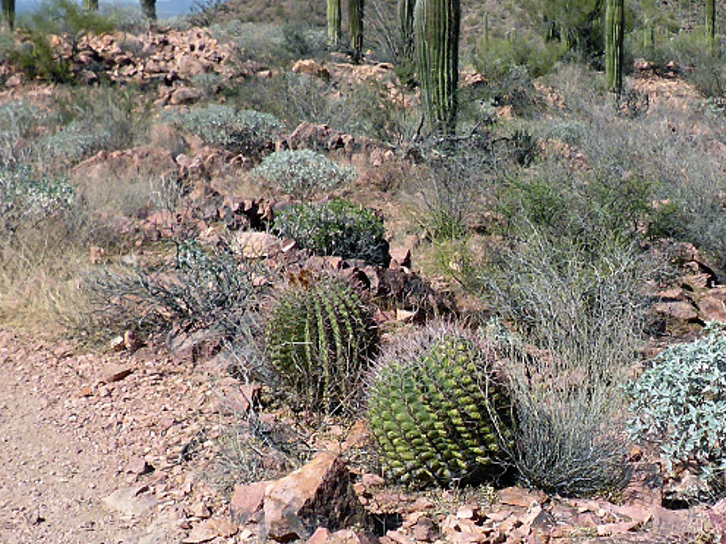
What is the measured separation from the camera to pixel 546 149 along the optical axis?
13.3 m

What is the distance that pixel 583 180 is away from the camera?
32.4 ft

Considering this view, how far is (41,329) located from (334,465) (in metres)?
3.72

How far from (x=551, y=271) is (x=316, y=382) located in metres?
2.11

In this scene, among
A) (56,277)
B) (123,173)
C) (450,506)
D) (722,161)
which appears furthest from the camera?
(722,161)

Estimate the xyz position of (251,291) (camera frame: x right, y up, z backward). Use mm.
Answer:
(-761, -141, -7515)

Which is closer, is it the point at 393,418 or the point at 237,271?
the point at 393,418

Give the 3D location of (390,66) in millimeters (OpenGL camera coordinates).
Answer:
(530, 3946, -21799)

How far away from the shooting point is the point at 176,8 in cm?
3203

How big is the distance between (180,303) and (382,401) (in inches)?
97.0

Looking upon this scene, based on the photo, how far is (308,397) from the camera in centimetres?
641

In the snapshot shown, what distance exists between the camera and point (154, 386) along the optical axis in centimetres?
689

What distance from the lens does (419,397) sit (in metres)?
5.43

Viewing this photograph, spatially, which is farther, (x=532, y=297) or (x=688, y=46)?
(x=688, y=46)

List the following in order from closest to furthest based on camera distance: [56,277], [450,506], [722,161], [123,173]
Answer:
[450,506] → [56,277] → [123,173] → [722,161]

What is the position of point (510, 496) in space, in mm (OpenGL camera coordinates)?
(743, -1133, -5455)

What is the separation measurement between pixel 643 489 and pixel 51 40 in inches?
723

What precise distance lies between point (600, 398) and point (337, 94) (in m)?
12.8

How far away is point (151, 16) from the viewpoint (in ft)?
91.5

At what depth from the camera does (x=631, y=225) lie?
9.10m

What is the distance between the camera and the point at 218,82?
20.1 metres

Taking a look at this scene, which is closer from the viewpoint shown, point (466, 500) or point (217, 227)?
point (466, 500)

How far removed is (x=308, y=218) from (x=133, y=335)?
1763 millimetres
